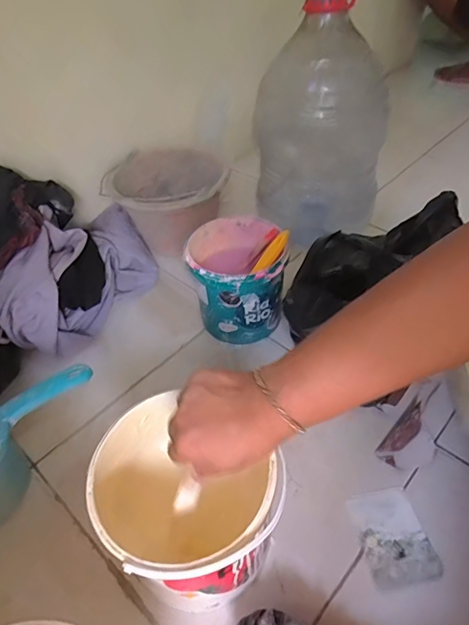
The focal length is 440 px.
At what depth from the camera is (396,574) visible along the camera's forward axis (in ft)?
1.608

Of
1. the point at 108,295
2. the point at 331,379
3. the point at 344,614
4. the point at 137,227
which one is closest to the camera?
the point at 331,379

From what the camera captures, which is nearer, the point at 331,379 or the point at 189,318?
the point at 331,379

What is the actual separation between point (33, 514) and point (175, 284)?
17.81 inches

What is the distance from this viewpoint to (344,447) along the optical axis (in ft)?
1.937

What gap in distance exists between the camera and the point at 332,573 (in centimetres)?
49.6

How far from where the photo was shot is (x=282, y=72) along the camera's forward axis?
0.709 meters

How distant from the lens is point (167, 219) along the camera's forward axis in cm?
85.2

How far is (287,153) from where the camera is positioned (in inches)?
28.73

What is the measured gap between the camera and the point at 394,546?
1.669 ft

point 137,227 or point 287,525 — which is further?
point 137,227

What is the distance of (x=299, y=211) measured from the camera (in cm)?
84.9

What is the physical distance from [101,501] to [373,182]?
69.5 centimetres

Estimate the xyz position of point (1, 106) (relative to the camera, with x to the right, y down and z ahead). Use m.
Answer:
(-0.488, -0.430, 0.911)

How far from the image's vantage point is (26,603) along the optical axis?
46.5 cm

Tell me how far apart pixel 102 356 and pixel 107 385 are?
0.177 feet

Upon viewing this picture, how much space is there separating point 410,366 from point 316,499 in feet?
1.064

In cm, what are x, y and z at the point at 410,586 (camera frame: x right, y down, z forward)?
(19.7, 30.6, 48.8)

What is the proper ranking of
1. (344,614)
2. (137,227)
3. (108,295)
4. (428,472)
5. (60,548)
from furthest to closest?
(137,227), (108,295), (428,472), (60,548), (344,614)

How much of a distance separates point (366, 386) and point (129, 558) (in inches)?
9.52

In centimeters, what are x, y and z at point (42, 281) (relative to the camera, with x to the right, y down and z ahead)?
(-29.7, -4.8, 67.3)

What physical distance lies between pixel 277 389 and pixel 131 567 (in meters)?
0.194

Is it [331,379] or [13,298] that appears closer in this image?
[331,379]
